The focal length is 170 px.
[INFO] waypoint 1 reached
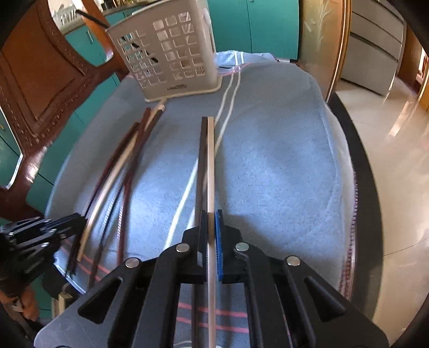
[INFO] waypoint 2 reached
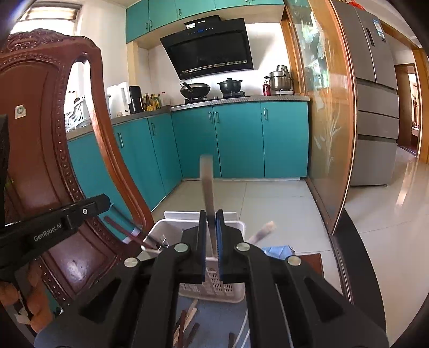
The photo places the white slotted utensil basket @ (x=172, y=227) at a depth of 27.7 cm.
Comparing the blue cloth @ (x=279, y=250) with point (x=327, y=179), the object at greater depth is point (x=327, y=179).
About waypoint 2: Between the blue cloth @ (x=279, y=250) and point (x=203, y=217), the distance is 27.7 cm.
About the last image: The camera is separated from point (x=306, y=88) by 119.4 cm.
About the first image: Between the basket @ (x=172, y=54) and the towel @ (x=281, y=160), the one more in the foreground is the towel.
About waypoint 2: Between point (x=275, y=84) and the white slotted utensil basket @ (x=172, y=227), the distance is 174.9 cm.
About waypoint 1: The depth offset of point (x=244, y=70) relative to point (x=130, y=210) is 8.5 cm.
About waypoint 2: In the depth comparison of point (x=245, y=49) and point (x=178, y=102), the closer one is point (x=245, y=49).
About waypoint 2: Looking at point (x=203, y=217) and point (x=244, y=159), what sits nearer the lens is point (x=203, y=217).
